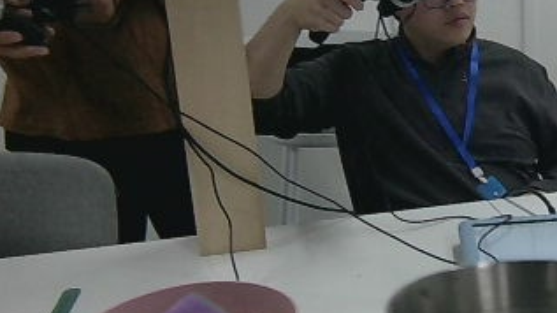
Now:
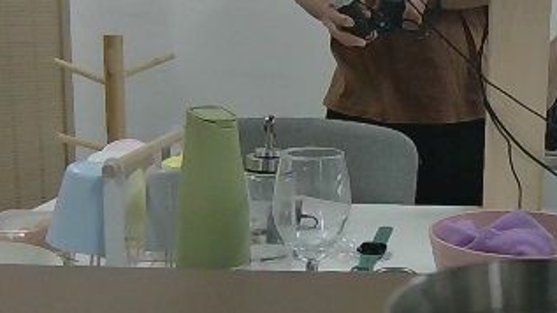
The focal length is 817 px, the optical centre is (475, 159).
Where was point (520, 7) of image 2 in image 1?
[202, 10]
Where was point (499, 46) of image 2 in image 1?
[184, 57]
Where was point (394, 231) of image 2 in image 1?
[81, 295]
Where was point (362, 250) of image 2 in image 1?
out of view
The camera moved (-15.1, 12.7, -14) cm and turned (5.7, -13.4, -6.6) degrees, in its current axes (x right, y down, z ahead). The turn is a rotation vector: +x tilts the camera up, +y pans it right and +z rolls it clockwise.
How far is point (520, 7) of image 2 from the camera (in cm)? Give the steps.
Match in image 1: (202, 10)
Lens distortion: small
Without the rotation = (202, 10) rotated by (-5.7, 13.4, 6.6) degrees = (417, 80)
Parallax in x = 417 − 520 = -103 px
Pixels from centre = 417 − 475 = -58 px
Depth = (focal length × move right − pixels from centre × move ahead) ÷ parallax = (817 × (-15.1) − (-58) × (-14)) ÷ (-103) = (-12336.7 − 812) ÷ (-103) = -13148.7 ÷ (-103) = 127.7 cm
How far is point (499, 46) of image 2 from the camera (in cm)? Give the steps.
Match in image 1: (184, 57)
Lens distortion: small
Without the rotation = (184, 57) rotated by (-5.7, 13.4, 6.6) degrees = (396, 122)
Parallax in x = 396 − 499 = -103 px
Pixels from centre = 396 − 475 = -79 px
Depth = (focal length × move right − pixels from centre × move ahead) ÷ parallax = (817 × (-15.1) − (-79) × (-14)) ÷ (-103) = (-12336.7 − 1106) ÷ (-103) = -13442.7 ÷ (-103) = 130.5 cm
